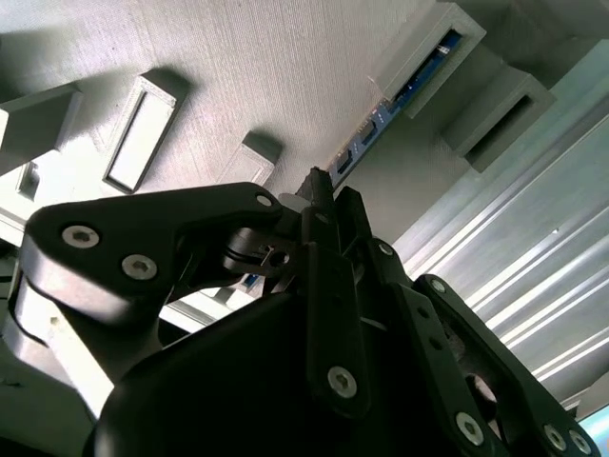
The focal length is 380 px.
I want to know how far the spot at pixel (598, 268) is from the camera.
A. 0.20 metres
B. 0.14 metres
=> A
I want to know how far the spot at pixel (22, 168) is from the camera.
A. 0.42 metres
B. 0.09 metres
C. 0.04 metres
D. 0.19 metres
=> D
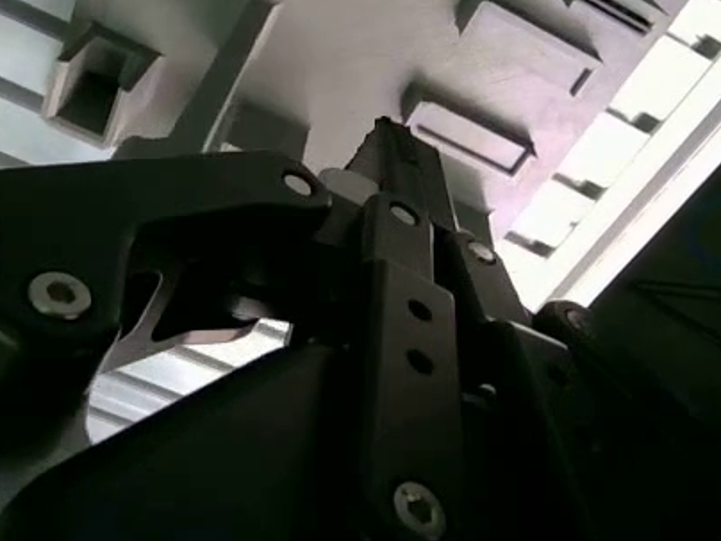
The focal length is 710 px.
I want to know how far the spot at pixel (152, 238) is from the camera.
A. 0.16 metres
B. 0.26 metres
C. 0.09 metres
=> C
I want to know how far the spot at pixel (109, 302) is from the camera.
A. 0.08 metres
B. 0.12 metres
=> A
